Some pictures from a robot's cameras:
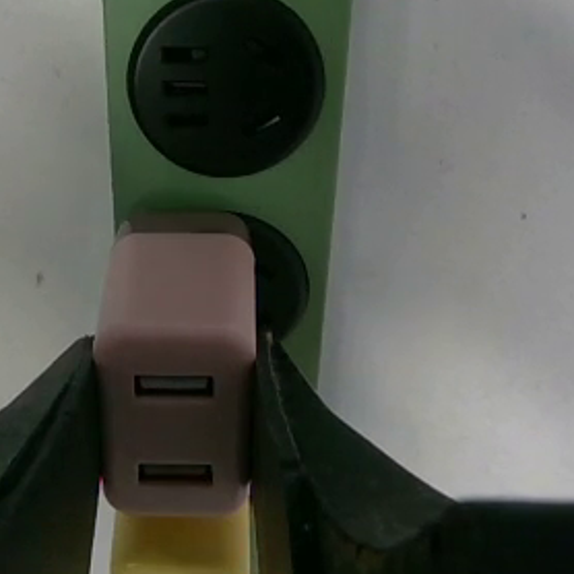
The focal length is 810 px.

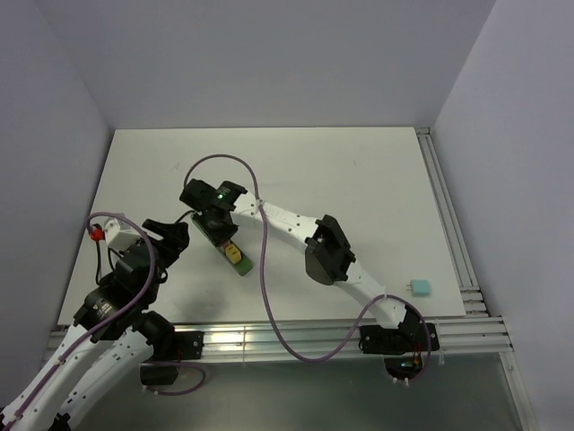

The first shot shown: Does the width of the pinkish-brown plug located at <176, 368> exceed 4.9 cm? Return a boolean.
false
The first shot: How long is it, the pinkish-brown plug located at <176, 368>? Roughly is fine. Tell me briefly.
End to end, the pinkish-brown plug located at <176, 368> spans about 6 cm.
